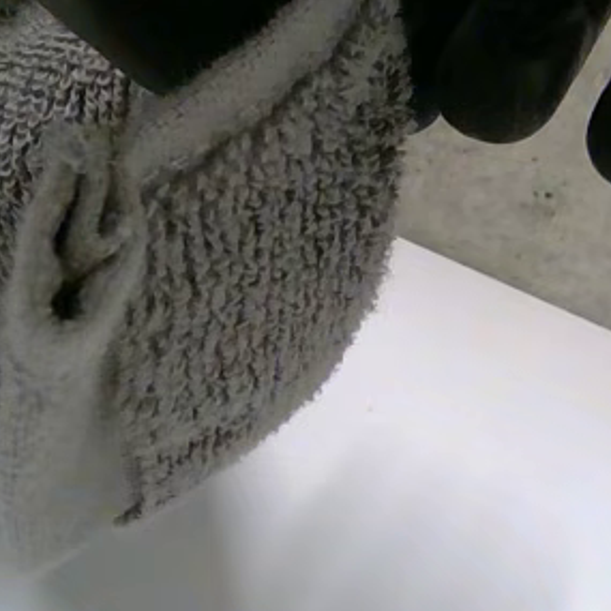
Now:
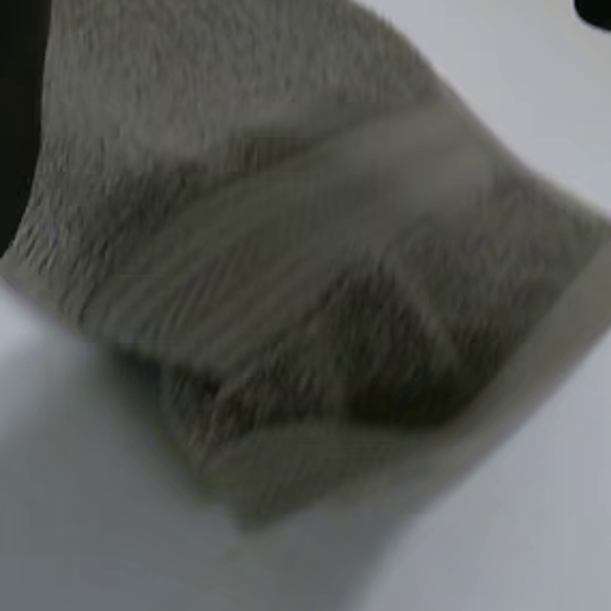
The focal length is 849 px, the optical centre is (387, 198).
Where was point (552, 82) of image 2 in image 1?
[520, 419]
